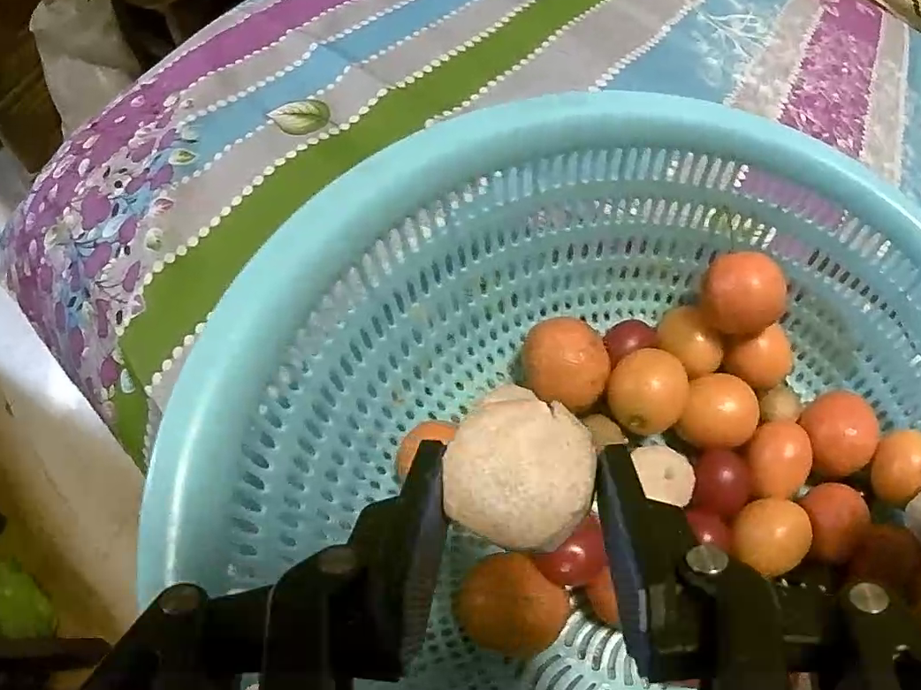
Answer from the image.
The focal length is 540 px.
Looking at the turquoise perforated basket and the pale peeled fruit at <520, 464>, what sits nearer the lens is the pale peeled fruit.
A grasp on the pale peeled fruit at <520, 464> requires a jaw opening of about 0.030 m.
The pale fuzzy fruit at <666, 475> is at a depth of 0.216 m.
